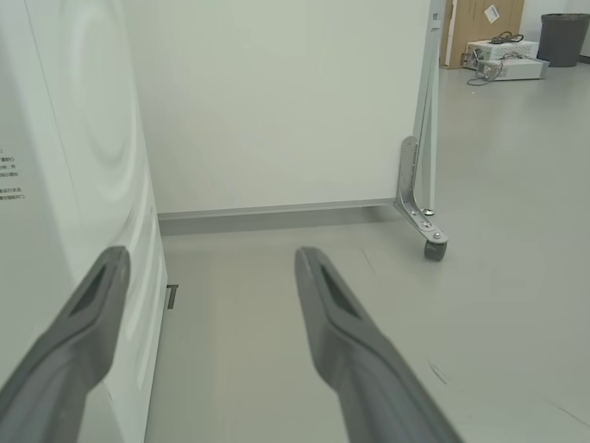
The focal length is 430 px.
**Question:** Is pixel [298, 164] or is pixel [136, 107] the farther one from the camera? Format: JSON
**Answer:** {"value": "pixel [298, 164]"}

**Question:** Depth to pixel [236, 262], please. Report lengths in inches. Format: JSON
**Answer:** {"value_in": 38.2}

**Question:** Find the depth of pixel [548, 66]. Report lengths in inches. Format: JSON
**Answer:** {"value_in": 132.2}

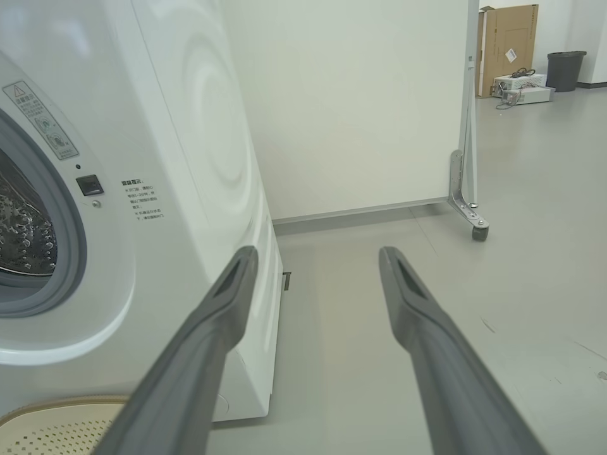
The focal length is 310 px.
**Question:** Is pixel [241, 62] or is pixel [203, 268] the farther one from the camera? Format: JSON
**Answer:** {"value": "pixel [241, 62]"}

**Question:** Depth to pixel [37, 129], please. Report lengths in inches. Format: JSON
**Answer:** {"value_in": 11.7}

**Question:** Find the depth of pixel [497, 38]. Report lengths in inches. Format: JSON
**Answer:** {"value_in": 117.0}

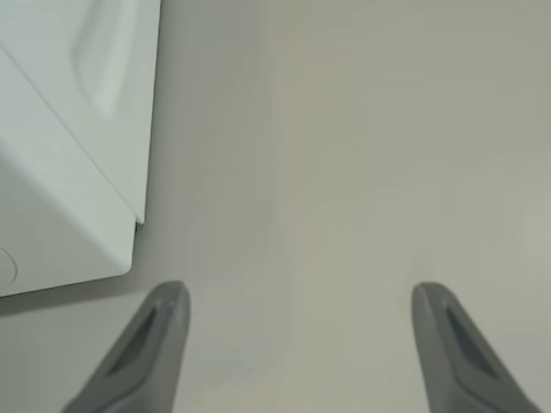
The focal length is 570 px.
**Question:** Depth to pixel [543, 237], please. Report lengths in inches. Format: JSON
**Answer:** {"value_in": 13.3}

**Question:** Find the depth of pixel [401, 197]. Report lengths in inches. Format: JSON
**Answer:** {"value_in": 14.9}

